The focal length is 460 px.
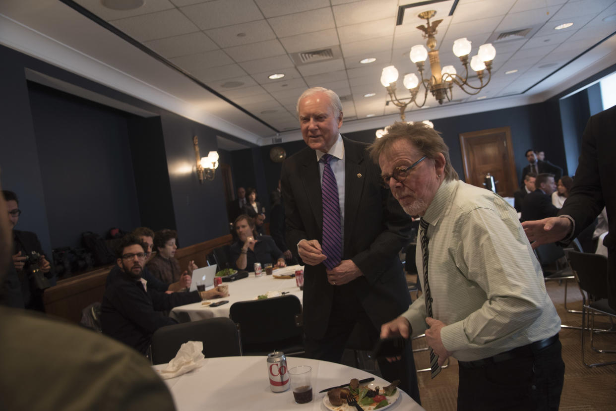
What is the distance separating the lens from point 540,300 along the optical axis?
3.87 feet

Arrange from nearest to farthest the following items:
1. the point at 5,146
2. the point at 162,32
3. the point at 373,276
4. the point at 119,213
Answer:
the point at 373,276
the point at 5,146
the point at 162,32
the point at 119,213

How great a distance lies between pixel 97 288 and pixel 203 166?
11.5ft

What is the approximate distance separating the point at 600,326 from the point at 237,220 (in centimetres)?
375

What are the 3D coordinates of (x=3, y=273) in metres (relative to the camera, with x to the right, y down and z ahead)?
(-0.24, 0.05, 0.36)

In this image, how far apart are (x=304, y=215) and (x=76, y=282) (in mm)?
3578

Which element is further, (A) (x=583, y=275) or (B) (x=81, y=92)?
(B) (x=81, y=92)

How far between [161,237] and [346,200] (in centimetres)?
303

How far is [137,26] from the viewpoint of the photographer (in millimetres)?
4414

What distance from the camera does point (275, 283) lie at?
12.8ft

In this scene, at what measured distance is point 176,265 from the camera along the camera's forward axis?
4.78 m

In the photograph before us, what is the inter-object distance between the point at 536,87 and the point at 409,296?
10992 mm

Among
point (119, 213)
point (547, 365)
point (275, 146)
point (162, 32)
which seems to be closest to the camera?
point (547, 365)

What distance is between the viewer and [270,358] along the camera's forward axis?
5.07 feet

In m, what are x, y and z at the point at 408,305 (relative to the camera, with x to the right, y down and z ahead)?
(0.44, 0.44, 2.00)

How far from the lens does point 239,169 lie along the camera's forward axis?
492 inches

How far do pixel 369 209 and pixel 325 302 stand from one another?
44cm

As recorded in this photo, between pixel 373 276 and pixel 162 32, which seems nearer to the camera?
pixel 373 276

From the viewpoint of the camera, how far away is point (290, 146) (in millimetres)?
13164

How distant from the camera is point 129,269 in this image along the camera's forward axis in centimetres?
309

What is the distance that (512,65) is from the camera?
28.1ft

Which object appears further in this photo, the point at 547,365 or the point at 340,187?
the point at 340,187

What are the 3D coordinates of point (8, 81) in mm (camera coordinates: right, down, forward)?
(-2604, -1077, 3979)
